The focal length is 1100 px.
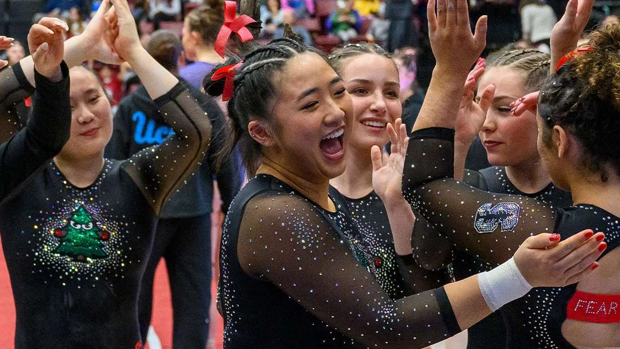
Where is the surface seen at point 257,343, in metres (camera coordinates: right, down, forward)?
(-0.11, 0.36, 2.38)

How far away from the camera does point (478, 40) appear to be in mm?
2405

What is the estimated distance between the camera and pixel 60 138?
3.08 m

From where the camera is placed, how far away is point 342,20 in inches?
615

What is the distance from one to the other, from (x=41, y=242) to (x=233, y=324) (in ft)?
3.85

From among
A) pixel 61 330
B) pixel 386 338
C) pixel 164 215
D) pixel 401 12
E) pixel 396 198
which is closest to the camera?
pixel 386 338

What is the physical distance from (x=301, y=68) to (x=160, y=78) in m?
1.04

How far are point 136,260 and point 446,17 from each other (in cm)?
152

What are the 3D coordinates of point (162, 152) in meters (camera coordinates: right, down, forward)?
(-0.47, -0.07, 3.45)

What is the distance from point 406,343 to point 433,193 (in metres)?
0.37

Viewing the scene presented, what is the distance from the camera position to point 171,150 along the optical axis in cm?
343

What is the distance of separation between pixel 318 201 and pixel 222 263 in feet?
0.87

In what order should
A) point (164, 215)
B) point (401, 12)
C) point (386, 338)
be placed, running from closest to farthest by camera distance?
point (386, 338)
point (164, 215)
point (401, 12)

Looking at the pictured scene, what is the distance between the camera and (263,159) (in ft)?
8.25

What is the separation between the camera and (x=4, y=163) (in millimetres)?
3156

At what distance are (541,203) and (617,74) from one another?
33cm

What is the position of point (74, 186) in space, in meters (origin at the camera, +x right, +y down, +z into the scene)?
(-0.75, 0.04, 3.48)

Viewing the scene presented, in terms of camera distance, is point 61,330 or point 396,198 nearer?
point 396,198

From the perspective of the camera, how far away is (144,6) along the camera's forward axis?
15.7m

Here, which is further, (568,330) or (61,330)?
(61,330)

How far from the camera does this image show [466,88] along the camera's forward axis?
272cm

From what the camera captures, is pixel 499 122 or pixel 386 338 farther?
pixel 499 122

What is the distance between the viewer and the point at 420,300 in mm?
2239
